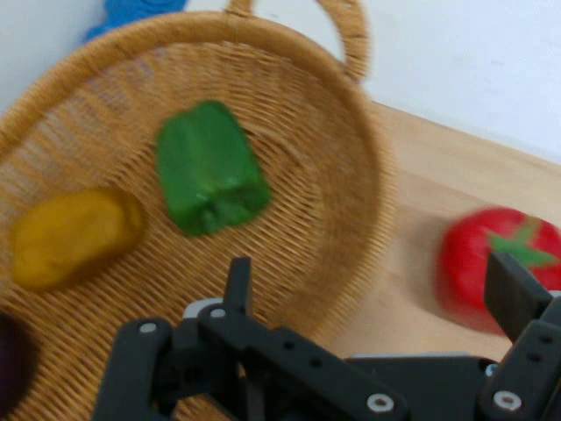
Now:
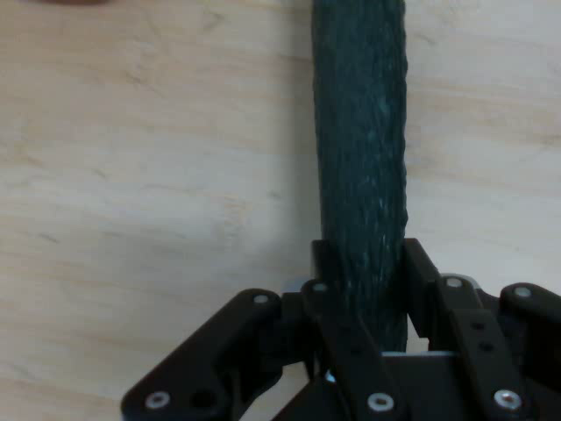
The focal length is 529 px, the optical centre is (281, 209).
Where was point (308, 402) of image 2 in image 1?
on the gripper
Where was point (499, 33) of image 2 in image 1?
out of view
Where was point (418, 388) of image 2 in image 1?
on the gripper
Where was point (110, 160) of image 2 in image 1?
out of view
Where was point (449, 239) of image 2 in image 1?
out of view
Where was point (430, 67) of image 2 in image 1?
out of view
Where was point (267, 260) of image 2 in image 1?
out of view
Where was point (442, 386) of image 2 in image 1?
on the gripper
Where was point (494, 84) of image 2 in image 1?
out of view
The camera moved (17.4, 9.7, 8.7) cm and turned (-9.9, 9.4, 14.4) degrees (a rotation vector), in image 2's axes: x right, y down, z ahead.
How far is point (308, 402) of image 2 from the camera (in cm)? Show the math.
Match in image 1: it moves with the camera, so can't triangulate
Depth ≈ 10.7 cm
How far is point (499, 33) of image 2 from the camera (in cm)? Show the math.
Match in image 1: out of view, so can't triangulate
Depth ≈ 23.8 cm
